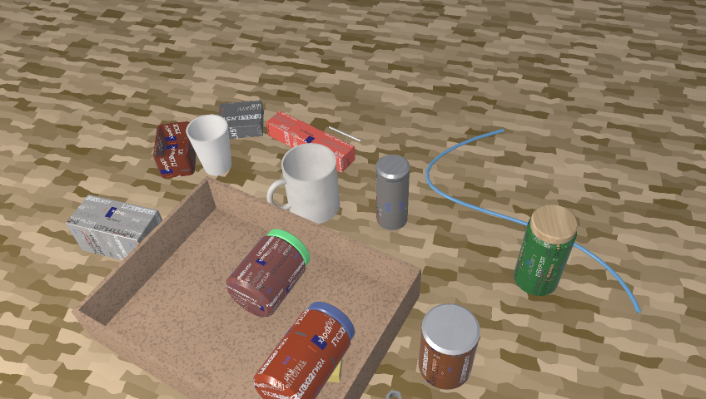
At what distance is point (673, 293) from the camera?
35.81 inches

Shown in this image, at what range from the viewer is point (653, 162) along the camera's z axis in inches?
43.04

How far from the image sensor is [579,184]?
1.064m

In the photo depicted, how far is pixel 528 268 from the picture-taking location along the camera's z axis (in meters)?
0.876

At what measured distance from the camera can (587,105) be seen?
3.951ft

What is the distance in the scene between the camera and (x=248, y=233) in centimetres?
101.8

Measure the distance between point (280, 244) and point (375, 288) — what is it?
16.4cm

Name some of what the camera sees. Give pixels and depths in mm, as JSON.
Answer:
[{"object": "box", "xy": [243, 118], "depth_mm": 1175}, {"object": "cup", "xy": [213, 149], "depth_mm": 1056}]

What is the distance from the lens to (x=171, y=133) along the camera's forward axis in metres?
1.154

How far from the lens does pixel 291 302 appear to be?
3.026 feet

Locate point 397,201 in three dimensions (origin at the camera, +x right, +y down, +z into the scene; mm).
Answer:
(71, 3, 955)

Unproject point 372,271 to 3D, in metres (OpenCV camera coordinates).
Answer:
(0.030, 0.112, 0.932)

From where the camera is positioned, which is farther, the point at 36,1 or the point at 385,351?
the point at 36,1

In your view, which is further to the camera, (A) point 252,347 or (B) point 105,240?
(B) point 105,240

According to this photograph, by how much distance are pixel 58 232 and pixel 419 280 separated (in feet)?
2.071

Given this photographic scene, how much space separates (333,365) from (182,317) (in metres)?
0.269

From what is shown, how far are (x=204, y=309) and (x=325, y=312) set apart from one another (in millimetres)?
224

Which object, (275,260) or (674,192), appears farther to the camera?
(674,192)
